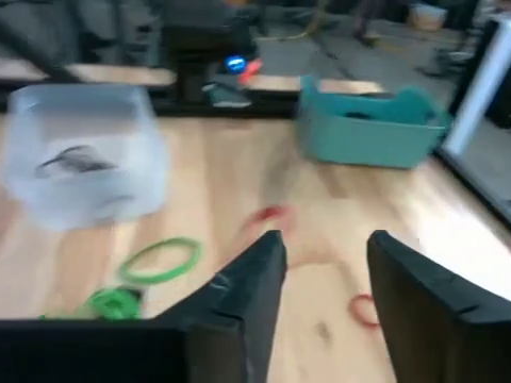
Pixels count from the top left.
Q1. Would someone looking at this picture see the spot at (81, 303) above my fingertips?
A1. no

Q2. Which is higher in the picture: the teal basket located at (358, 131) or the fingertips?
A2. the teal basket located at (358, 131)

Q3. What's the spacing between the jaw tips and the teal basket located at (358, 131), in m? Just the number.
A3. 0.357

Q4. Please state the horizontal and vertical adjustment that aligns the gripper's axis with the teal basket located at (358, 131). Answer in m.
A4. 0.065 to the right, 0.033 down

